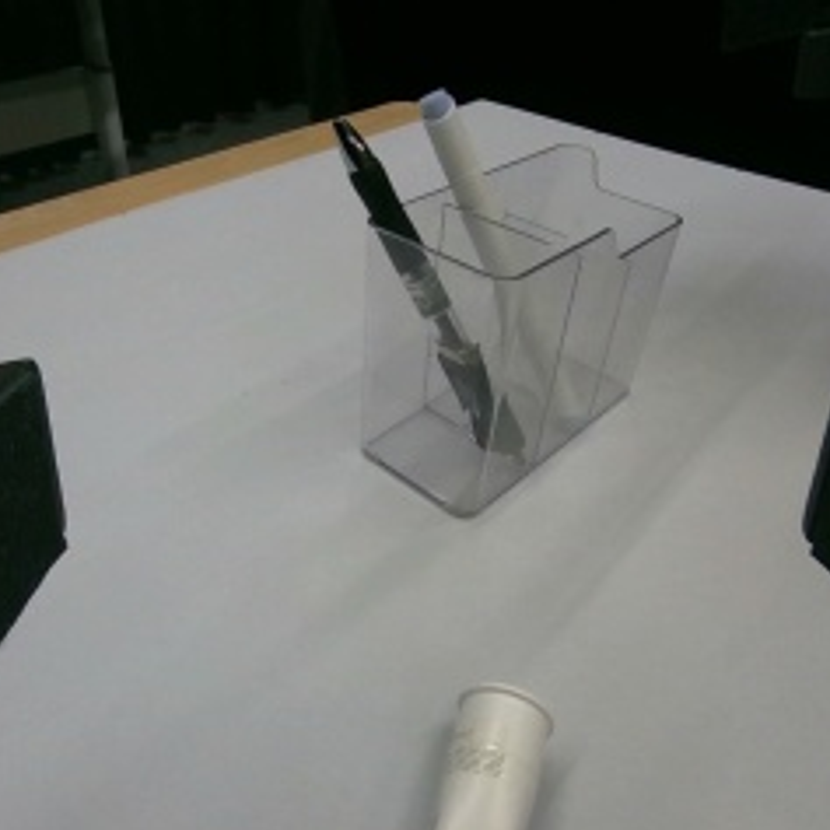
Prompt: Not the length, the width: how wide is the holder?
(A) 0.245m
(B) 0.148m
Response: B

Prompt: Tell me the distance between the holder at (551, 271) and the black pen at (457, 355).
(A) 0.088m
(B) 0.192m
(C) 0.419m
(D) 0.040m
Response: D

